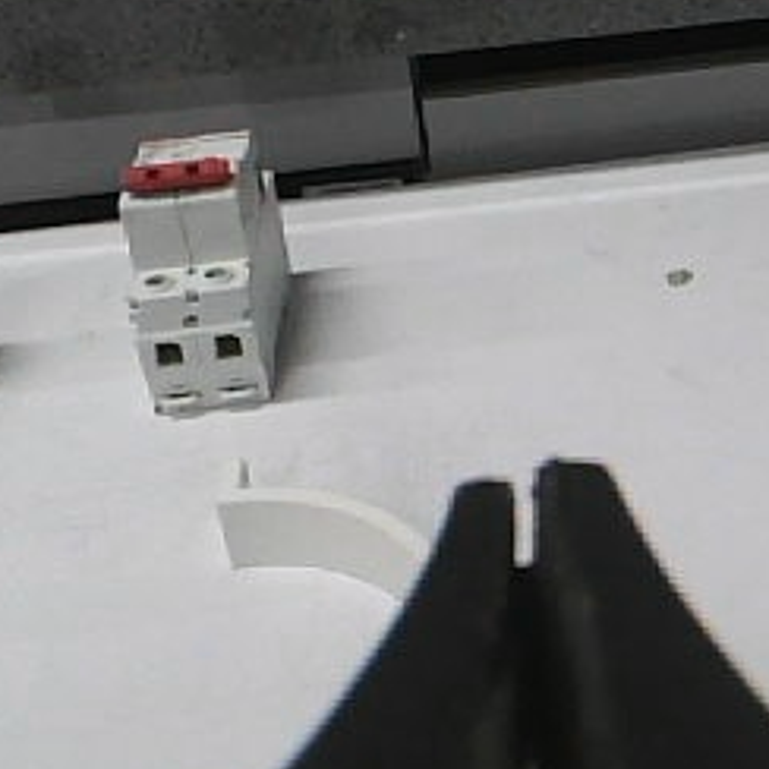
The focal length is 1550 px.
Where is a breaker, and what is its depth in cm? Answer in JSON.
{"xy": [200, 212], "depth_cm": 45.6}
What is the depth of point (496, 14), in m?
0.55
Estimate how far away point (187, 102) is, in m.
0.58
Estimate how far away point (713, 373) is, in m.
0.46
